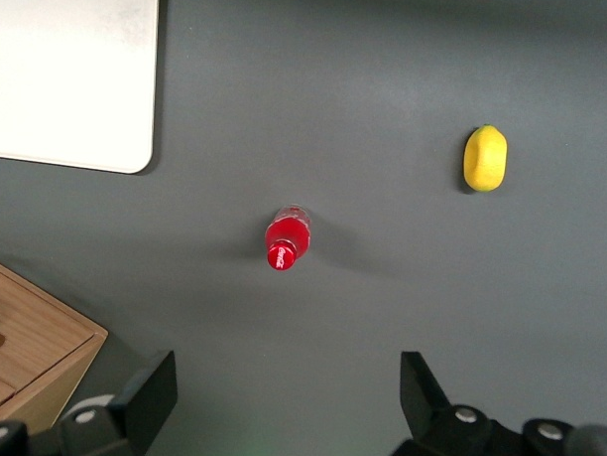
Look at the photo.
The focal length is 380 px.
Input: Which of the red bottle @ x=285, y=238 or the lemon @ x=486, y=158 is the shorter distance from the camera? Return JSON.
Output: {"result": "red bottle"}
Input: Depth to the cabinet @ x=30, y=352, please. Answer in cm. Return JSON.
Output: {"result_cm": 48.8}
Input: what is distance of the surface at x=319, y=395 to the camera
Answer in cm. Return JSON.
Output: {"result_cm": 61.2}
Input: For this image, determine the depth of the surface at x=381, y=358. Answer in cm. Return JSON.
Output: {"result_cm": 59.5}
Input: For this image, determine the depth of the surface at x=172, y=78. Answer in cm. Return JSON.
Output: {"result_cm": 52.5}
